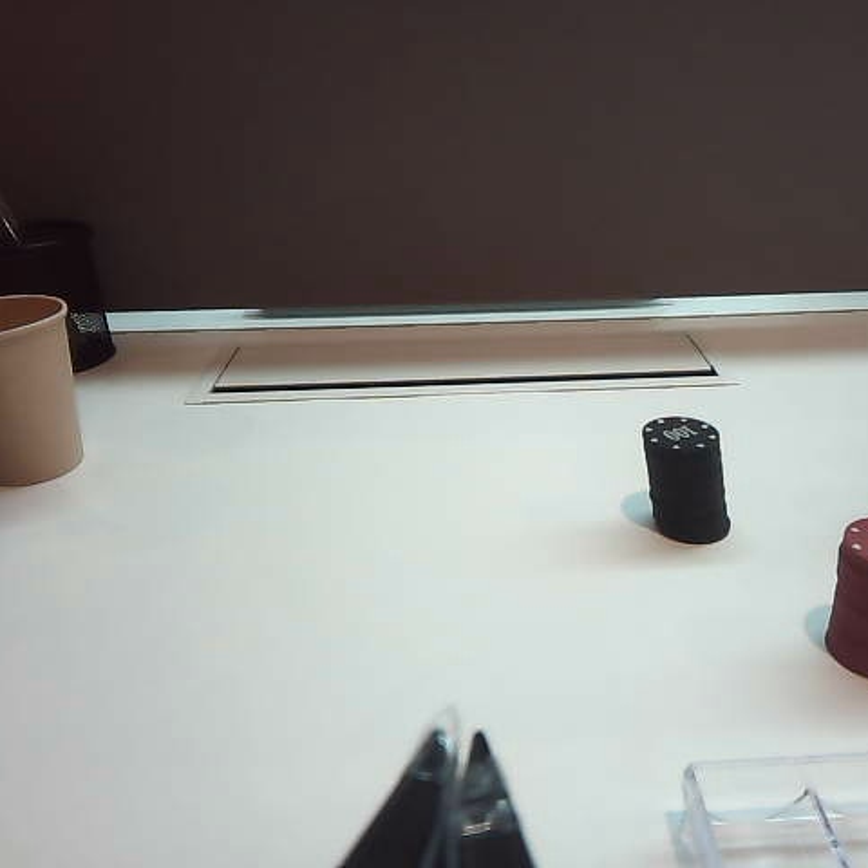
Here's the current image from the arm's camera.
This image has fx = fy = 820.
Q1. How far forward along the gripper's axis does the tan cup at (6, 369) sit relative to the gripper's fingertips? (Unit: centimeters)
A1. 32.5 cm

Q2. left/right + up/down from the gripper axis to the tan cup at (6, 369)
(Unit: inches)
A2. left 10.6 in; down 3.9 in

